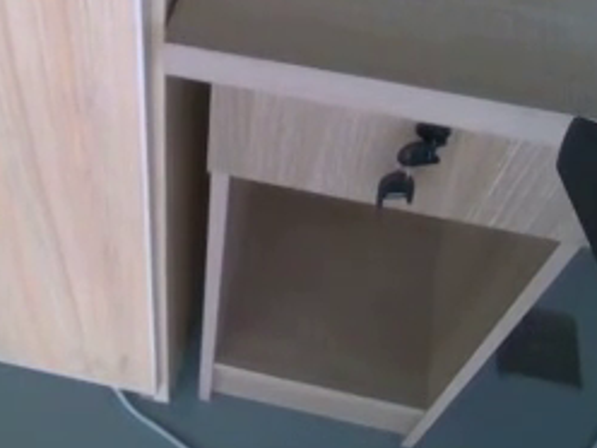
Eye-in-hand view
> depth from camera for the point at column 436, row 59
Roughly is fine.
49 cm
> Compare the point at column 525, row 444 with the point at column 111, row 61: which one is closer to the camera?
the point at column 111, row 61
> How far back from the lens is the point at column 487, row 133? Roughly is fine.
50 cm
